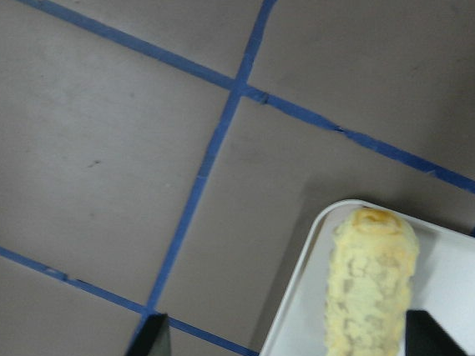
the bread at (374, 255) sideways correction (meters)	right: 0.077
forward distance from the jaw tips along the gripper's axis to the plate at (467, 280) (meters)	0.177
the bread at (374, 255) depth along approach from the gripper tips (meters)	0.132
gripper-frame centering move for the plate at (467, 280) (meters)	right: 0.173 and down: 0.051
